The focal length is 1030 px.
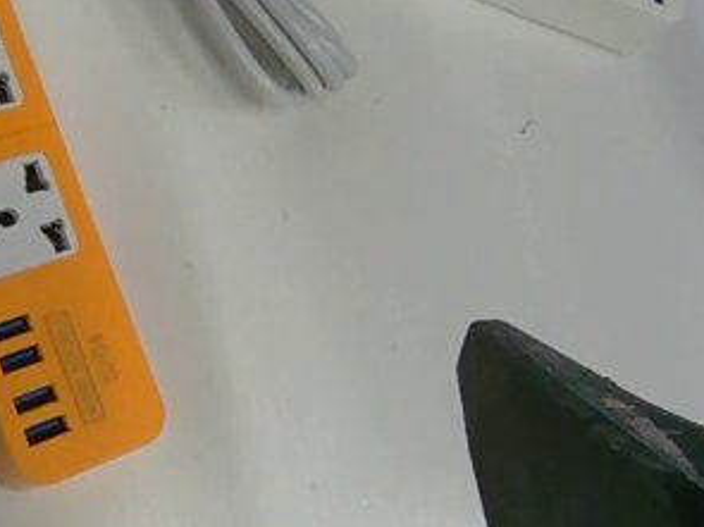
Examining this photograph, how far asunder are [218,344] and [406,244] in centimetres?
8.9

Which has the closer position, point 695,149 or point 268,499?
point 268,499

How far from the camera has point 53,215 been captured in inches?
11.87

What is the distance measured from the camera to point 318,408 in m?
0.367

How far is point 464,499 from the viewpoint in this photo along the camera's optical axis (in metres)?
0.387

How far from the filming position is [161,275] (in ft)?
1.140

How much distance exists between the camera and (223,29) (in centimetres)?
35.0

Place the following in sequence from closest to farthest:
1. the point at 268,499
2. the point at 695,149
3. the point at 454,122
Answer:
1. the point at 268,499
2. the point at 454,122
3. the point at 695,149

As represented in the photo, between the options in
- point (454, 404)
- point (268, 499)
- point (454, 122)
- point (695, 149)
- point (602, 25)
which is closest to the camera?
point (268, 499)

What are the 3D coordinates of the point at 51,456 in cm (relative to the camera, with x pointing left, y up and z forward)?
(8.6, -5.5, 28.7)

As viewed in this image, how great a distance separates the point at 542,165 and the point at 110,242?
7.53 inches

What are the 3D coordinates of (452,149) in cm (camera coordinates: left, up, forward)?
(-3.7, 4.6, 42.2)

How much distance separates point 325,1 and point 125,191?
0.395 feet

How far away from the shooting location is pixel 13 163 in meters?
0.298

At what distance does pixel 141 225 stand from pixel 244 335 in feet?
0.171

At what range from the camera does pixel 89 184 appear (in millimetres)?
342

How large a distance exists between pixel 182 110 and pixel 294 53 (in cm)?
4.6

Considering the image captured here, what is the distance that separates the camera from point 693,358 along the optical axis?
45.8cm

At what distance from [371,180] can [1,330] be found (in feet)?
0.536

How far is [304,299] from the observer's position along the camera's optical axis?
374 millimetres

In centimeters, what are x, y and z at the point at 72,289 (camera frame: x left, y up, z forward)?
(8.4, -0.8, 30.0)

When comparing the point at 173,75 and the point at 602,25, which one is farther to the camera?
the point at 602,25

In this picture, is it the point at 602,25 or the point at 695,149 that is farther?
the point at 695,149
